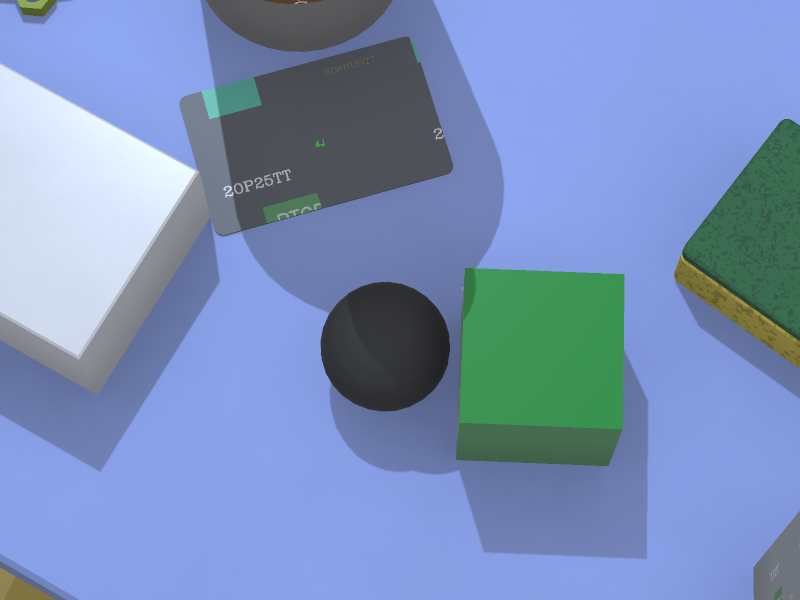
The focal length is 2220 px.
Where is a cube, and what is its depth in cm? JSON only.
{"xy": [540, 367], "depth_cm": 69.9}
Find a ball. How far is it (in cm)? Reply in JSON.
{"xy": [385, 346], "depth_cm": 71.0}
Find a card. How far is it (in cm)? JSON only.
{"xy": [315, 135], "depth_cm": 77.6}
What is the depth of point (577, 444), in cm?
71.5
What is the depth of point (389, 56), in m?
0.79
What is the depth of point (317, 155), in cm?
77.4
